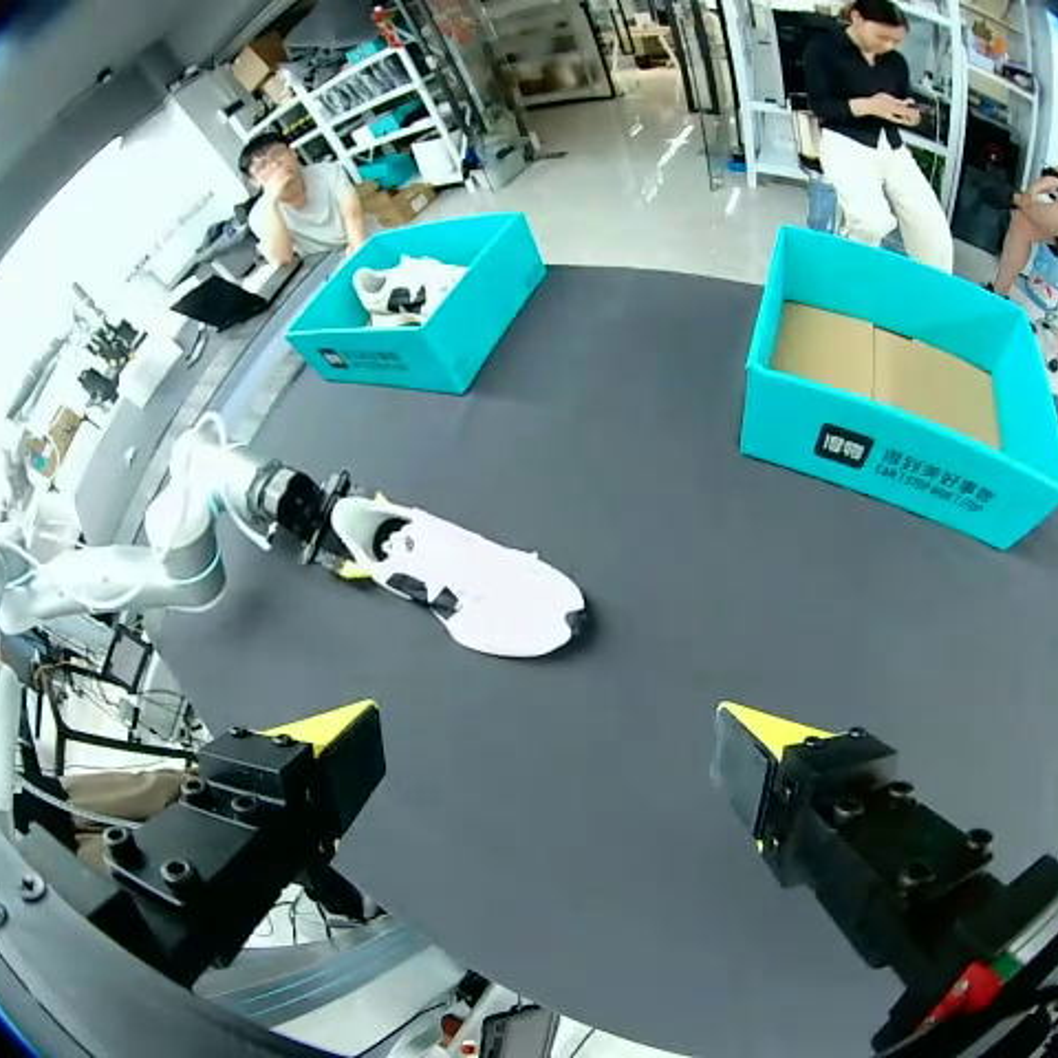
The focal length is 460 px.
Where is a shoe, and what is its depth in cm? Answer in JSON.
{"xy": [499, 600], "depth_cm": 44.1}
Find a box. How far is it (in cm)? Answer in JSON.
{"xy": [915, 402], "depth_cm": 43.7}
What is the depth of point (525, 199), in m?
2.446
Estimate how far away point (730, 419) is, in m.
0.509
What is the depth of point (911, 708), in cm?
33.2
